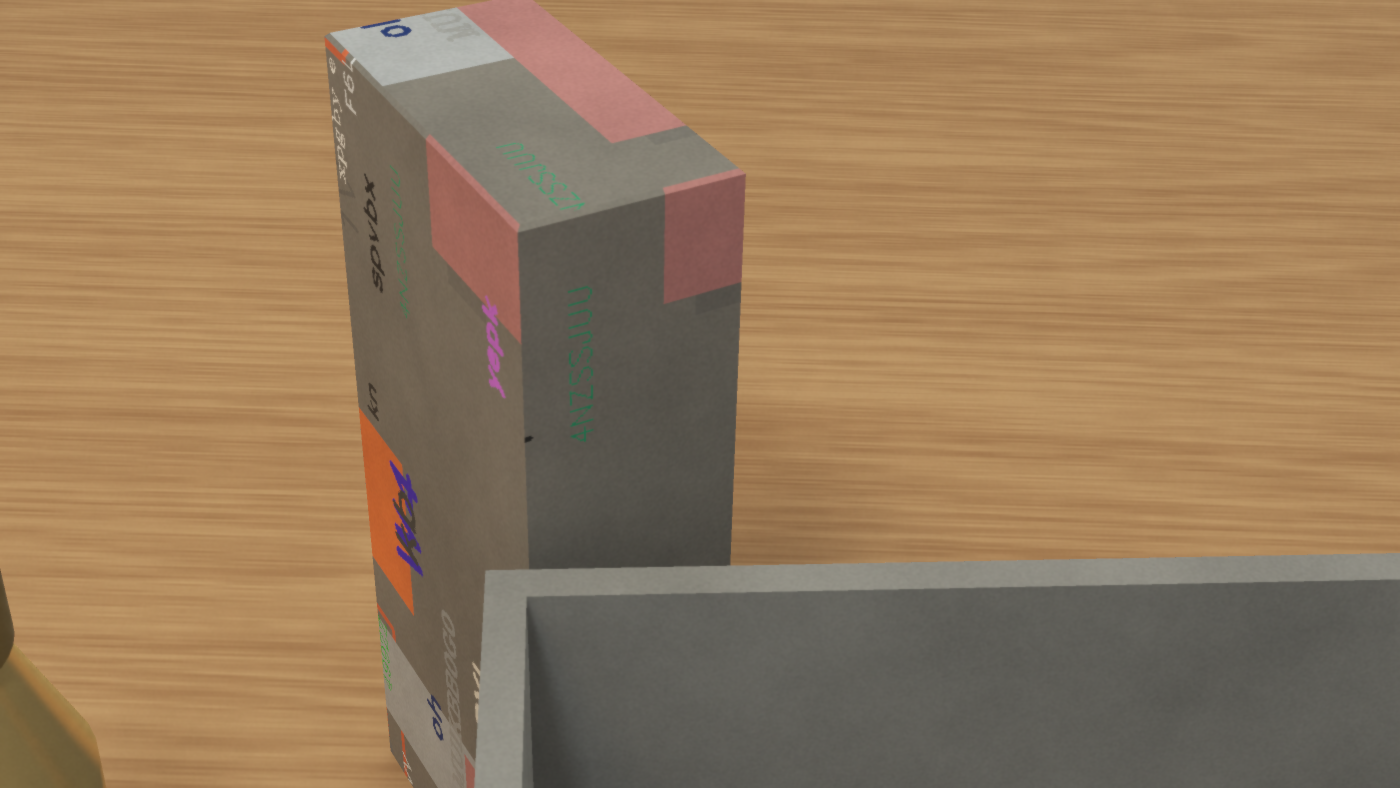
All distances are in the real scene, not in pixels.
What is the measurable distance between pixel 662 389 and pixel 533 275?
37mm

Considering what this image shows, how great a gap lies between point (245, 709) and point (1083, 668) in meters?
0.220

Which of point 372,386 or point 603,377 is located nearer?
point 603,377

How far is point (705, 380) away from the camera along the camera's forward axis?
33.6 centimetres

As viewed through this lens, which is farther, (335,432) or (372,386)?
(335,432)

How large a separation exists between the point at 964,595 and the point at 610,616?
2.31 inches

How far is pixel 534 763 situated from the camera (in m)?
0.343

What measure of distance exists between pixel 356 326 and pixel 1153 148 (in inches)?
16.19

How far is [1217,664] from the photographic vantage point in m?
0.339

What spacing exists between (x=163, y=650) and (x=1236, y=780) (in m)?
0.263

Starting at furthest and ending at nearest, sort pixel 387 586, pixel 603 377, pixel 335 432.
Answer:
pixel 335 432 > pixel 387 586 > pixel 603 377

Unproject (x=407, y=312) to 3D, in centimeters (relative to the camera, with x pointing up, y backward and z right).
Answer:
(1.5, -35.8, -5.3)

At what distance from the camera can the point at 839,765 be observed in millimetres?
348

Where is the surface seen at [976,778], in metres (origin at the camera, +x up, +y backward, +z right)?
(-0.068, -0.352, 0.049)

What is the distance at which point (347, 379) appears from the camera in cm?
58.5

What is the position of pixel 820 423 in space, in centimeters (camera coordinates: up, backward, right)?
(-0.9, -57.2, 3.5)

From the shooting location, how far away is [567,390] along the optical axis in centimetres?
32.1

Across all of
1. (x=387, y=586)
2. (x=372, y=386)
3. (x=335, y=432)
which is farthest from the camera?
(x=335, y=432)

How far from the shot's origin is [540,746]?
341 mm

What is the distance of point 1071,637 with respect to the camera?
334mm

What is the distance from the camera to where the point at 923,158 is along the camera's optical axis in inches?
27.90

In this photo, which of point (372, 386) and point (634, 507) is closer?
point (634, 507)
